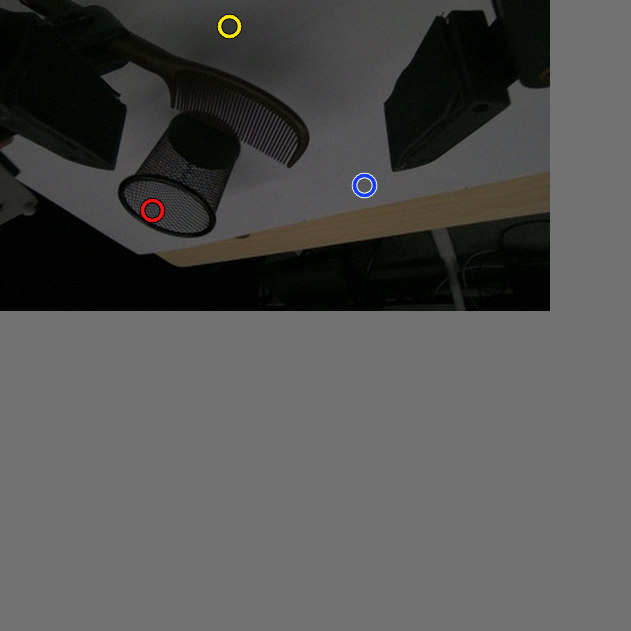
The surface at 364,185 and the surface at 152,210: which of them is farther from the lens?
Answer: the surface at 364,185
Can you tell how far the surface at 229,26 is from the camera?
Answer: 0.239 m
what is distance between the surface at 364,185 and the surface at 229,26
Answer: 0.223 m
